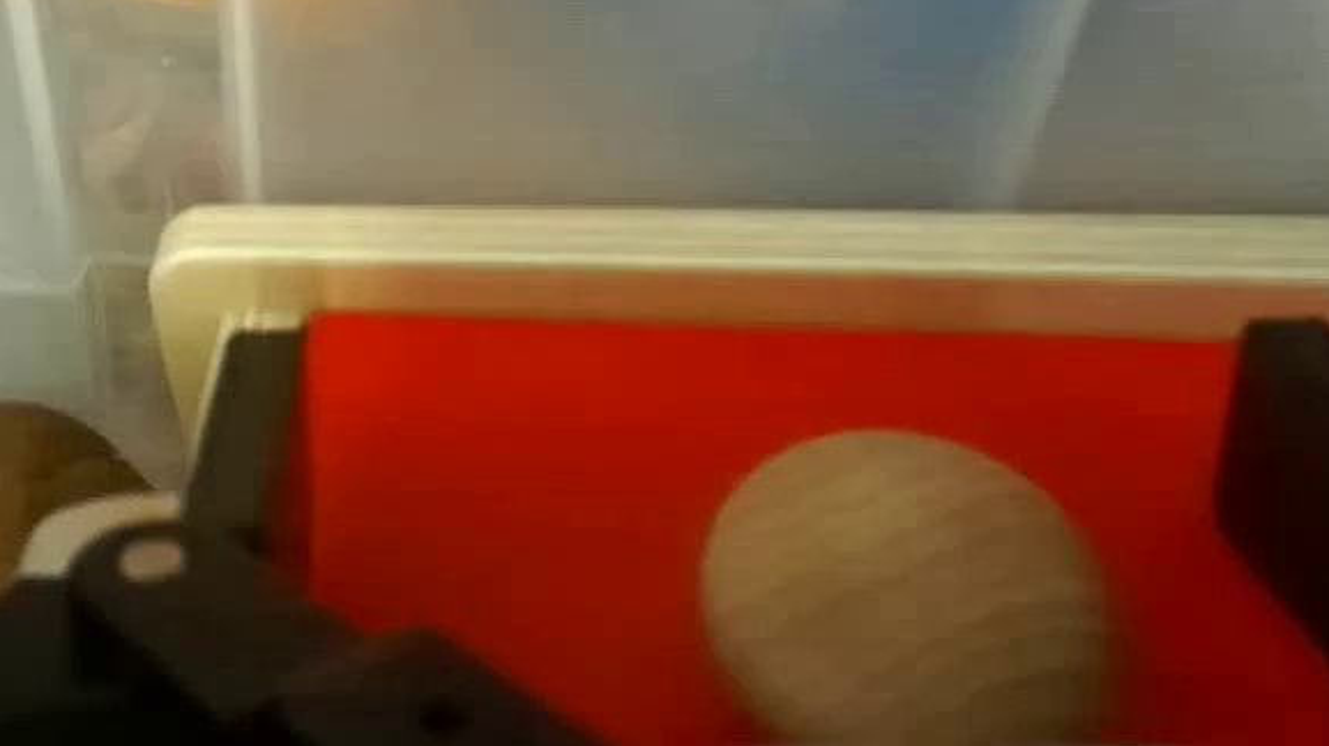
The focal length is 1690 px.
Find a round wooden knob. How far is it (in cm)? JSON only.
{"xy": [910, 595], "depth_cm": 15.2}
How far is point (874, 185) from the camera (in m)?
0.188
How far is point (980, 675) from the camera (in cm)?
14.7
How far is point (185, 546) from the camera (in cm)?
11.4
